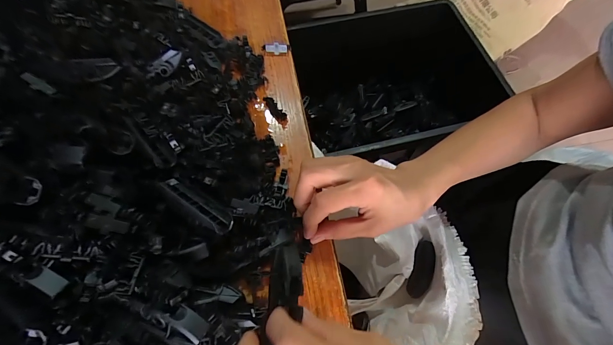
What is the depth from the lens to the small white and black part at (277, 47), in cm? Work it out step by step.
Edge pixels: (261, 48), (289, 48)
Physical span parallel to the image plane ≈ 3.4 cm
Apparent span = 289 - 261 = 28 px
Focal length ≈ 290 px
Depth = focal length * physical span / apparent span = 290 * 3.4 / 28 = 35.2 cm
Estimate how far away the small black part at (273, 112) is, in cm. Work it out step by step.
Edge pixels: (263, 97), (286, 123)
Physical span parallel to the image plane ≈ 3.8 cm
Apparent span = sqrt((286 - 263)^2 + (123 - 97)^2) = 35 px
Depth = focal length * physical span / apparent span = 290 * 3.8 / 35 = 31.5 cm
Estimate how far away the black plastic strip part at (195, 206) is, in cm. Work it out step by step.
Edge pixels: (157, 184), (232, 227)
Physical span parallel to the image plane ≈ 7.1 cm
Apparent span = sqrt((232 - 157)^2 + (227 - 184)^2) = 86 px
Depth = focal length * physical span / apparent span = 290 * 7.1 / 86 = 23.9 cm
